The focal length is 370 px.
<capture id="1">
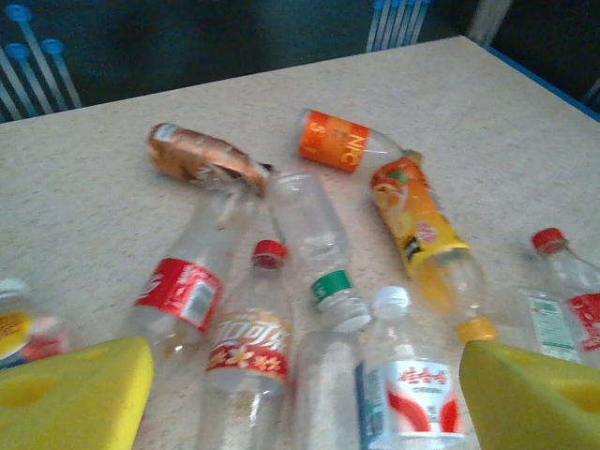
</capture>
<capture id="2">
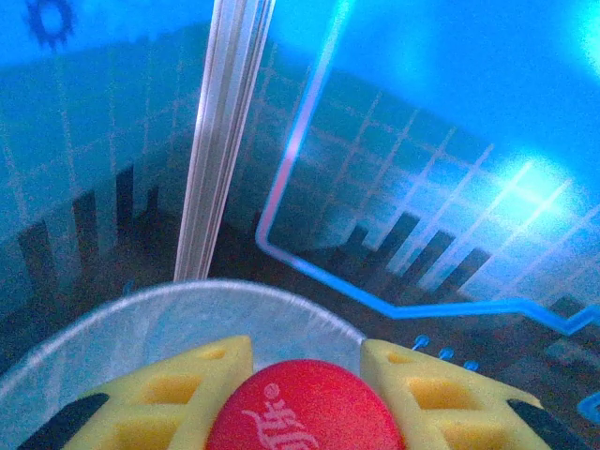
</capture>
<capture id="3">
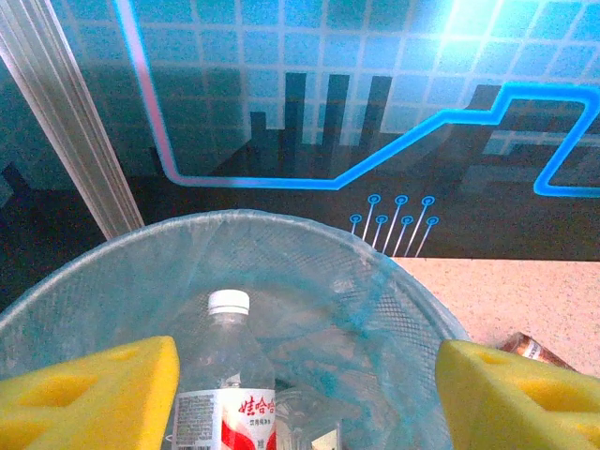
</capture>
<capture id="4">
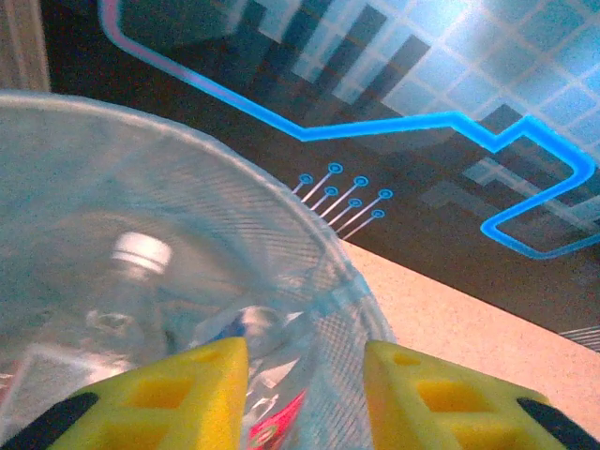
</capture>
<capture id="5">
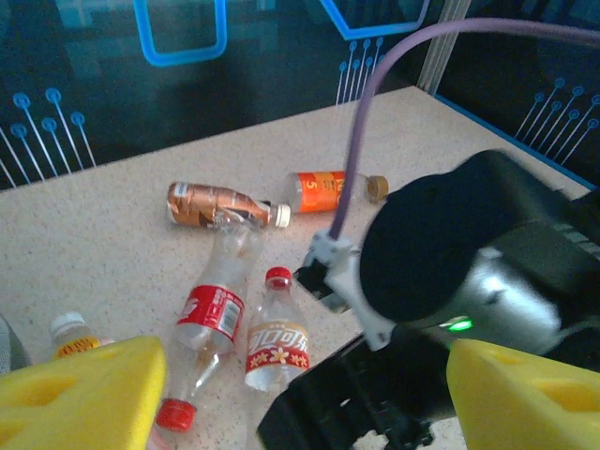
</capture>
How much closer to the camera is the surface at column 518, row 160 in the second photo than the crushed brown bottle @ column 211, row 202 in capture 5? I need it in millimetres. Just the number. 149
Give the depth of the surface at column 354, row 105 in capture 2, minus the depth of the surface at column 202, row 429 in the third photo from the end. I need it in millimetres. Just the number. 126
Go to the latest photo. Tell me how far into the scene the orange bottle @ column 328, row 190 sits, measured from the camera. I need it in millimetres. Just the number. 517
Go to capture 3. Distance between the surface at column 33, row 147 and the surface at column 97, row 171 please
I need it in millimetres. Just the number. 81
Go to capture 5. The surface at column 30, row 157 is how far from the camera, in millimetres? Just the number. 520
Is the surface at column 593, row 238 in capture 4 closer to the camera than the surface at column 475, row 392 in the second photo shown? No.
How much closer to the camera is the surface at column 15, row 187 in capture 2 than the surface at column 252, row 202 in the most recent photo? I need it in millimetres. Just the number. 292
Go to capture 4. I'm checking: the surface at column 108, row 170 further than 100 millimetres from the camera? Yes.
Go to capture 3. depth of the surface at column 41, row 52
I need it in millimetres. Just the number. 315
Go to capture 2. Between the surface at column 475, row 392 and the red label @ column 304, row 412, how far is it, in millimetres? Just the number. 31
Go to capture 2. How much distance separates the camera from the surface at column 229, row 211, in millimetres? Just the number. 484
